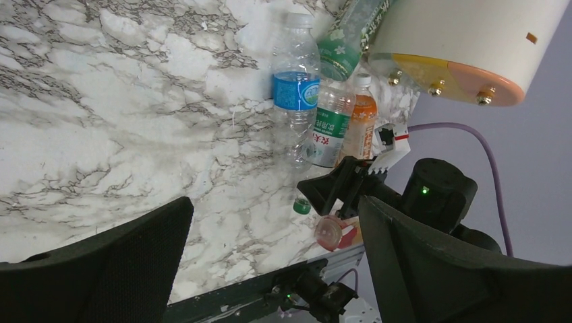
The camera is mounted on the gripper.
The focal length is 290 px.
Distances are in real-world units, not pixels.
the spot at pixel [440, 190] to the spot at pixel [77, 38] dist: 15 inches
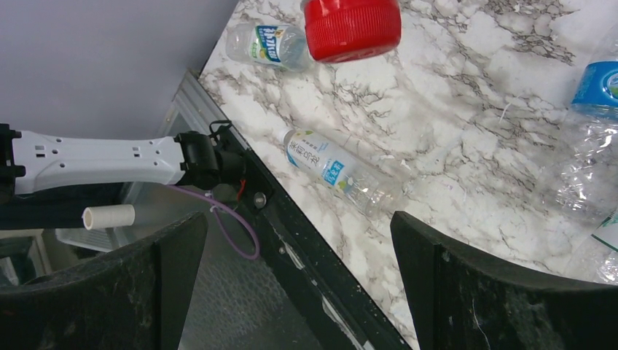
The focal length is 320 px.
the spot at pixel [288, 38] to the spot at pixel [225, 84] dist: 9 inches
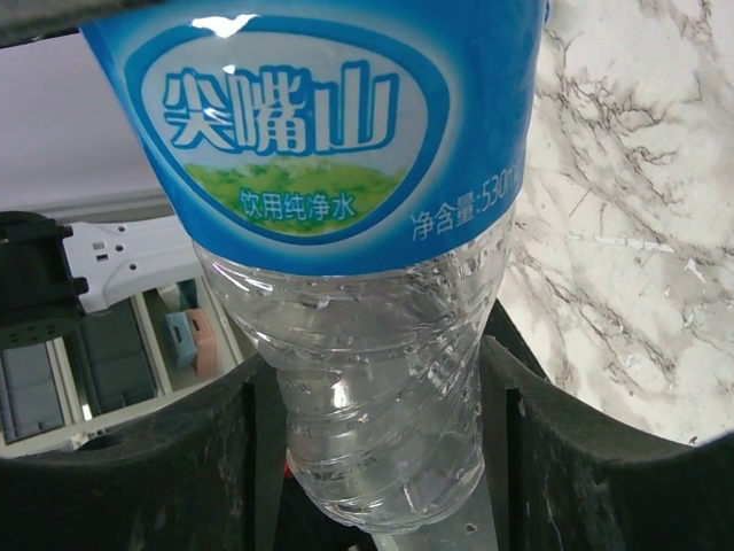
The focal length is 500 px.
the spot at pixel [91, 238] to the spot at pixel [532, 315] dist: 15 inches
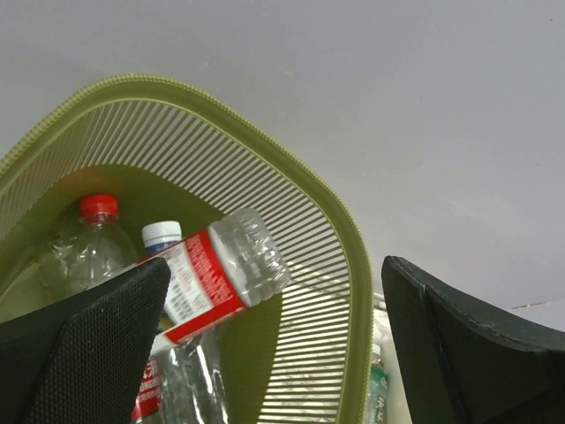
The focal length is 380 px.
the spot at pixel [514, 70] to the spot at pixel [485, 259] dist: 17 inches
